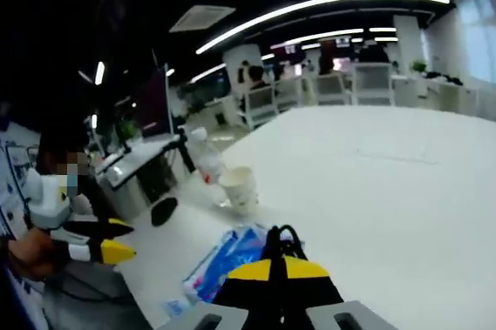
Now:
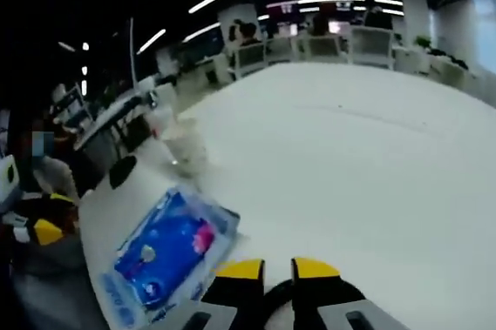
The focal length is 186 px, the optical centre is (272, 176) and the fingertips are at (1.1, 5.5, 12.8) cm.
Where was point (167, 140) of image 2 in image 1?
[228, 186]
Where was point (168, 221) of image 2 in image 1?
[241, 253]
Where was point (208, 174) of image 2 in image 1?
[259, 215]
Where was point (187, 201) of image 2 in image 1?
[259, 237]
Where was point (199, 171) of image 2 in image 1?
[251, 212]
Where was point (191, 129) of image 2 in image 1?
[247, 176]
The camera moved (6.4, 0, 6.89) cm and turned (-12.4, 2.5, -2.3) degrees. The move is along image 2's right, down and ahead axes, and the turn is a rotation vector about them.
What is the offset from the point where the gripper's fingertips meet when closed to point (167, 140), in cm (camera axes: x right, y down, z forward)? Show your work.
In image 1: (228, 186)
Lens distortion: too large to triangulate
Estimated depth ≈ 23.9 cm
Right of the camera ≈ -15.4 cm
Down from the camera ≈ -5.3 cm
From the fingertips = (right, down, depth) − fingertips = (-15.4, -5.3, 23.9) − (1.1, 5.5, 12.8) = (-16.5, -10.8, 11.1) cm
Would closing now pinch that exact spot? no
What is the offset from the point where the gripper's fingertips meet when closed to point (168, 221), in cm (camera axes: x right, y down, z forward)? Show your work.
In image 1: (241, 253)
Lens distortion: too large to triangulate
Estimated depth ≈ 18.7 cm
Right of the camera ≈ -12.0 cm
Down from the camera ≈ 5.3 cm
From the fingertips = (right, down, depth) − fingertips = (-12.0, 5.3, 18.7) − (1.1, 5.5, 12.8) = (-13.1, -0.2, 5.9) cm
Would closing now pinch that exact spot? no
